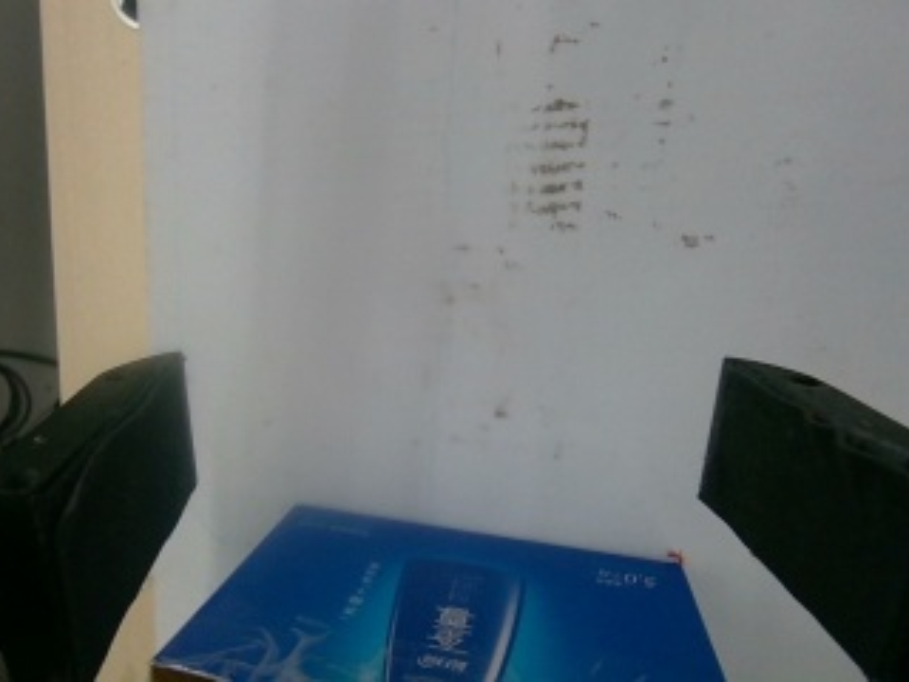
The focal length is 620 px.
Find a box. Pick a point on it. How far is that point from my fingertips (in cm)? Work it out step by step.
Where the fingertips would meet: pixel (436, 382), depth ≈ 11.4 cm
Box: pixel (365, 598), depth ≈ 31.9 cm
Forward = object depth − fingertip depth = 31.9 − 11.4 = 20.5 cm
Right of the fingertips ≈ -2.0 cm
Down from the fingertips ≈ 12.5 cm
Total distance = √(forward² + right² + down²) = √(20.5² + (-2.0)² + 12.5²) = 24.1 cm
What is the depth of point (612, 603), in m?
0.326
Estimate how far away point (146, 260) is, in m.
0.421
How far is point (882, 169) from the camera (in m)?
0.312
